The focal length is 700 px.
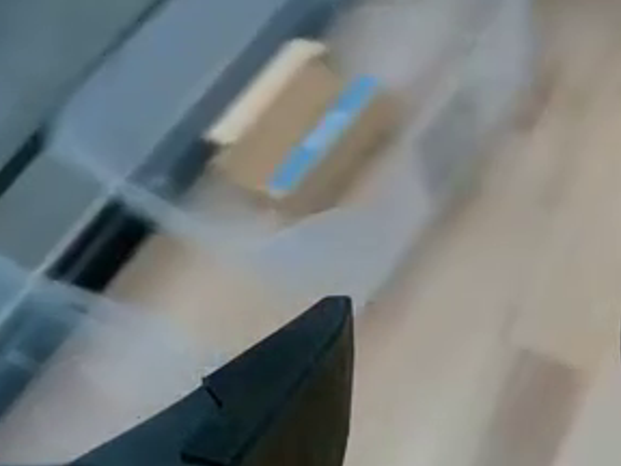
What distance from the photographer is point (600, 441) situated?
24.1cm

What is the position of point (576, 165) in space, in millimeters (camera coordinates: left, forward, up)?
(-122, 305, 31)

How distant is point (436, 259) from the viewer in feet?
1.001

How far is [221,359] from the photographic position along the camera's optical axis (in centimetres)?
31.7

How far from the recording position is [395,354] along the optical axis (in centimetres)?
28.8

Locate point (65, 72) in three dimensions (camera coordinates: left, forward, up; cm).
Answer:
(64.2, 197.8, 43.2)

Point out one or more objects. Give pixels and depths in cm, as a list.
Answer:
- tan block (298, 128): 35.1 cm

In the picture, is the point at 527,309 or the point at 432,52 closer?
the point at 527,309

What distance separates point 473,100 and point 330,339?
0.769 feet

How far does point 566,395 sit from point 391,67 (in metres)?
0.200

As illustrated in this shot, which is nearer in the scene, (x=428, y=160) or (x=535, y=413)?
(x=535, y=413)

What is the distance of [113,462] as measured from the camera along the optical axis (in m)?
0.063

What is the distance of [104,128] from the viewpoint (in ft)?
1.076

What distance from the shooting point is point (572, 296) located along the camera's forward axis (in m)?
0.273

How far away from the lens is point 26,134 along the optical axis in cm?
188.7

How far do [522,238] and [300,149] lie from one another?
0.355 ft

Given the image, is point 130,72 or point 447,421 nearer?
point 447,421

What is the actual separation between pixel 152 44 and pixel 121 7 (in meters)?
1.865
